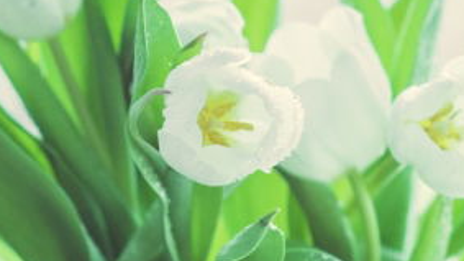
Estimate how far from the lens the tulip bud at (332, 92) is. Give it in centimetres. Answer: The camera sees the tulip bud at (332, 92) at a depth of 97.6 centimetres.
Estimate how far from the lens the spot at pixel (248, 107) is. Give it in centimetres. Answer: The camera sees the spot at pixel (248, 107) at a depth of 89.9 centimetres.
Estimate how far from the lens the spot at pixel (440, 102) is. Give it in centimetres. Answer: The camera sees the spot at pixel (440, 102) at a depth of 94.9 centimetres.
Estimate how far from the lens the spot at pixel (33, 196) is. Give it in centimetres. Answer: The camera sees the spot at pixel (33, 196) at a depth of 98.9 centimetres.
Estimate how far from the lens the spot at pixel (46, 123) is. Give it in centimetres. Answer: The camera sees the spot at pixel (46, 123) at a depth of 100.3 centimetres.
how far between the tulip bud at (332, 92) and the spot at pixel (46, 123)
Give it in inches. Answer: The segment joining the tulip bud at (332, 92) and the spot at pixel (46, 123) has a length of 4.1 inches.
